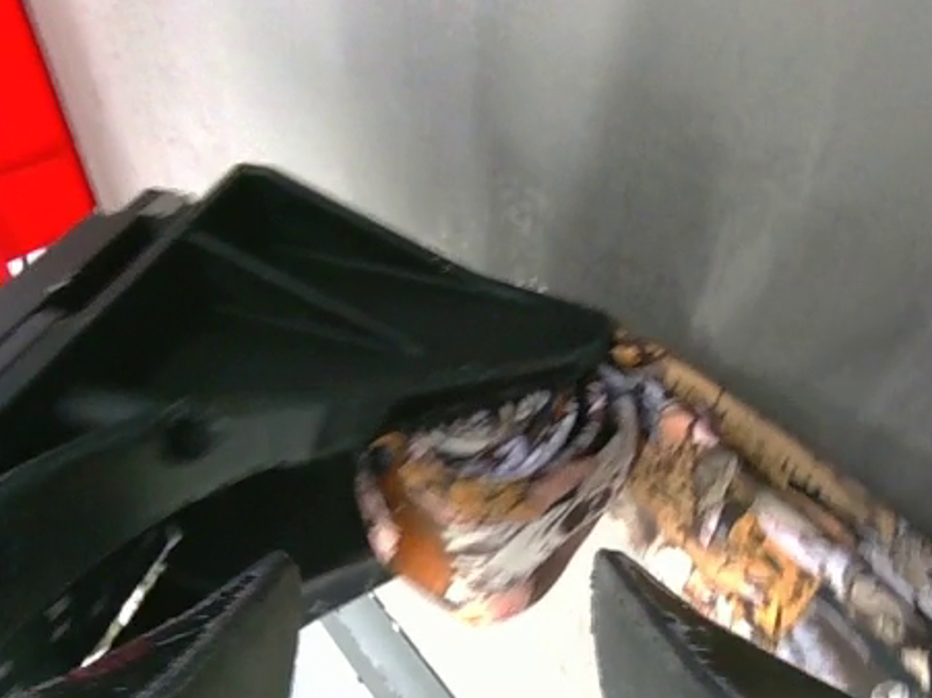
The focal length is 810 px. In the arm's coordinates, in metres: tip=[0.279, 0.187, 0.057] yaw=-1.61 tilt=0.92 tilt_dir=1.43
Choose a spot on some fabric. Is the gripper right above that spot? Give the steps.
Fabric: pixel (478, 504)
Where the gripper would land: (638, 453)
Error right in the image ≈ -0.001 m
Error up in the image ≈ 0.011 m (as if seen from straight overhead; perspective puts the point's pixel below the landing spot)
Image right, in the arm's axes = (cos(yaw), sin(yaw)) = (cos(-1.61), sin(-1.61)) = (-0.039, -0.999)
Image up, in the arm's axes = (-sin(yaw), cos(yaw)) = (0.999, -0.039)
Move = error right * image right + error up * image up = -0.001 * (-0.039, -0.999) + 0.011 * (0.999, -0.039) = (0.011, 0.001) m
New position = tip + move = (0.279, 0.187) + (0.011, 0.001) = (0.290, 0.188) m
Distance to move = sqrt(0.011^2 + 0.001^2) = 0.011 m
Lined up (within 0.02 m)? 0.011 < 0.02, so yes
